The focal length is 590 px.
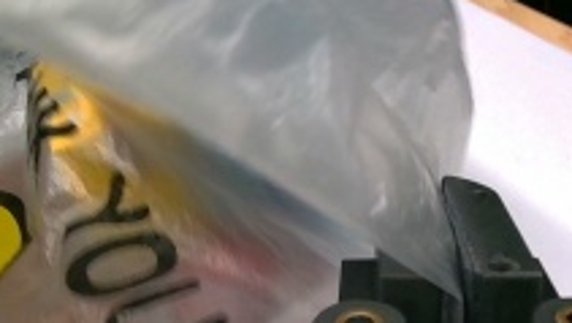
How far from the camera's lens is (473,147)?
0.34m

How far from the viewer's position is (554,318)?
0.07 meters

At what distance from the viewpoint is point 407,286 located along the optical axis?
0.08 meters

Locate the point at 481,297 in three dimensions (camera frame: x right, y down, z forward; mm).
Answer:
(26, 18, 74)

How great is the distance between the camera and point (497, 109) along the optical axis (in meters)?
0.36

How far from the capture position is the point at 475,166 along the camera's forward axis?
327 millimetres

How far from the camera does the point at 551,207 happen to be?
11.53 inches

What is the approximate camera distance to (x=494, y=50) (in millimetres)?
424

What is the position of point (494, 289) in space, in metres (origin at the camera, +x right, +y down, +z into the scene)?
(0.027, 0.017, 0.073)

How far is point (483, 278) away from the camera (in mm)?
74

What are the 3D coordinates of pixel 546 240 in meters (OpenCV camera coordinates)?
(0.129, 0.039, 0.276)

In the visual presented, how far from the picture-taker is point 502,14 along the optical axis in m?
0.50
